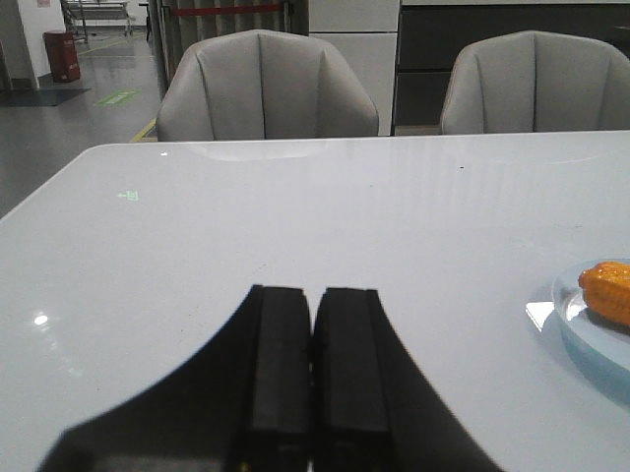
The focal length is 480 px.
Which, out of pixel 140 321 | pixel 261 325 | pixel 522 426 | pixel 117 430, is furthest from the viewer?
pixel 140 321

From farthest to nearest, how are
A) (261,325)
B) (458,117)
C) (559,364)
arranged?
(458,117) → (559,364) → (261,325)

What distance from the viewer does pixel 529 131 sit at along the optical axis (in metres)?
1.118

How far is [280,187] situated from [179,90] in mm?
516

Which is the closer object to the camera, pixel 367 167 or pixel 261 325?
pixel 261 325

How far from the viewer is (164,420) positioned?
6.8cm

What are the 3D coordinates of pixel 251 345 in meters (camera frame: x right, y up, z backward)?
(-0.012, -0.024, -0.088)

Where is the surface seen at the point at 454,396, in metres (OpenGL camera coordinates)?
(0.094, -0.125, -0.332)

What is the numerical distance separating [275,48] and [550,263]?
85.5 cm

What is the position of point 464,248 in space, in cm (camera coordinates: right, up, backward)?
(16.0, -3.7, -52.3)

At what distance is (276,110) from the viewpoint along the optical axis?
117.3 centimetres

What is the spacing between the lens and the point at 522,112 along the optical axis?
3.636ft

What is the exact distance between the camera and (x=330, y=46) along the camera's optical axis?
116.4 cm

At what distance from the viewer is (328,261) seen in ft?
1.634

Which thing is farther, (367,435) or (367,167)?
(367,167)

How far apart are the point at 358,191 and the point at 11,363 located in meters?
0.450

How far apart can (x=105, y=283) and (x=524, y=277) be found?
402mm

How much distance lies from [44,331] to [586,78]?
1.136m

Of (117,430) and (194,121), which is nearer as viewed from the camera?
(117,430)

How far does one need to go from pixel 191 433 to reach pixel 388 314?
0.363 metres

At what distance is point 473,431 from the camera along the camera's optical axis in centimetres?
30.7

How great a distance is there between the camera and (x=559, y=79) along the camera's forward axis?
1.095 metres

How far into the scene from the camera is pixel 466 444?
7.0cm
